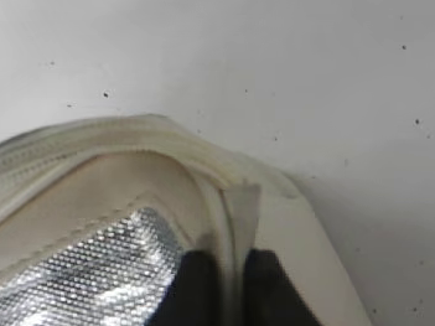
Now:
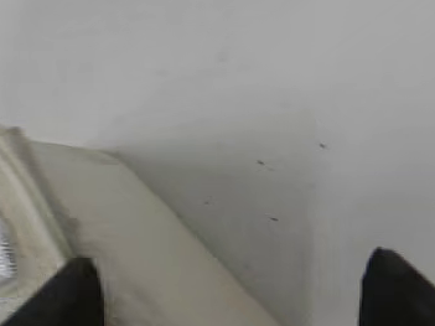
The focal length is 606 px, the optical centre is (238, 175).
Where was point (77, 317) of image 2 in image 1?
on the gripper
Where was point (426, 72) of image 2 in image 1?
out of view
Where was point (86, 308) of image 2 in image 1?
on the gripper
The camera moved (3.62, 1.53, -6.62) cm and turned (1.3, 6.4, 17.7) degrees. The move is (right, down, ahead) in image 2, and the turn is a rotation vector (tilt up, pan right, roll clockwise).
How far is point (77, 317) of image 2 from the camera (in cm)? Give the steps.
Same point in image 1: it moves with the camera, so can't triangulate
Depth ~ 10.1 cm
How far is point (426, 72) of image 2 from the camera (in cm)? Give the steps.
Same point in image 1: out of view, so can't triangulate
Depth ~ 26.2 cm
